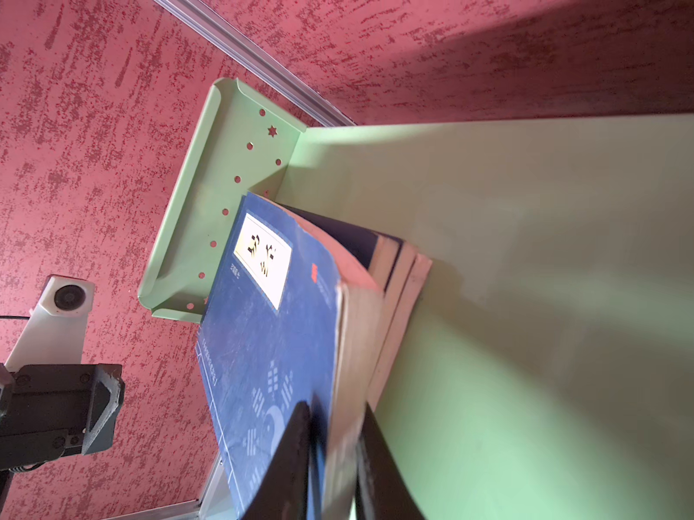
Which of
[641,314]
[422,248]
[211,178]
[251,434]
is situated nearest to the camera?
[641,314]

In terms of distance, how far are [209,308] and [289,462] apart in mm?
215

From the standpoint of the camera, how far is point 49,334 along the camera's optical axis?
241mm

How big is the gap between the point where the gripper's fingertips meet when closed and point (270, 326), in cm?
4.9

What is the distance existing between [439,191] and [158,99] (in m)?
0.563

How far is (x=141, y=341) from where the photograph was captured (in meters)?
0.586

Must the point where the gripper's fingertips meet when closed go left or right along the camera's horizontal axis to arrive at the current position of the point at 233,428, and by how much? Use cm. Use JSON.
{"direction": "left", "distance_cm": 4.8}

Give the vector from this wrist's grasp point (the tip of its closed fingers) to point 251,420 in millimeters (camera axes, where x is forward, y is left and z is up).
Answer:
(31, 34, -17)

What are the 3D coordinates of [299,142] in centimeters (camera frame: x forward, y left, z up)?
(27.4, 4.6, 10.5)

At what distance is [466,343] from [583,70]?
0.343 m

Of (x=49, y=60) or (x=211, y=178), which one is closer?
(x=211, y=178)

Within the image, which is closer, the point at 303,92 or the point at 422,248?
the point at 422,248

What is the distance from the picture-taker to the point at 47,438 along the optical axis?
0.217 meters

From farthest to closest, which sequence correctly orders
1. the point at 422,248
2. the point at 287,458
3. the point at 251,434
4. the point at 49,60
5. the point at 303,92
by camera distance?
the point at 303,92, the point at 49,60, the point at 422,248, the point at 251,434, the point at 287,458

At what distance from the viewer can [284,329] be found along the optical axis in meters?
0.116

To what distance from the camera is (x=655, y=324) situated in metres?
0.089

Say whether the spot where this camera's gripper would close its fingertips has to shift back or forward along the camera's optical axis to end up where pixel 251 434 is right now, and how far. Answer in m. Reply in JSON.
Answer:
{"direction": "forward", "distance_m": 0.028}

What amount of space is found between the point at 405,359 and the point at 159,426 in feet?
2.523

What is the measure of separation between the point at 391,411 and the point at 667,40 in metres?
0.354

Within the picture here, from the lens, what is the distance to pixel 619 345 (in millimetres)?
94

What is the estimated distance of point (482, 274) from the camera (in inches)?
4.99

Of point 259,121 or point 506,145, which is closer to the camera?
point 506,145

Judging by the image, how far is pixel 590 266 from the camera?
10.2 cm

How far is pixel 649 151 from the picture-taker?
0.319ft

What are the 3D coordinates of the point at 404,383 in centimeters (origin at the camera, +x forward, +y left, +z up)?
(14.3, -2.7, -5.5)

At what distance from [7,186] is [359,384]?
0.632 meters

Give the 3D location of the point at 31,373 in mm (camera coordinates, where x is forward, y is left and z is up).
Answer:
(219, 255, -86)
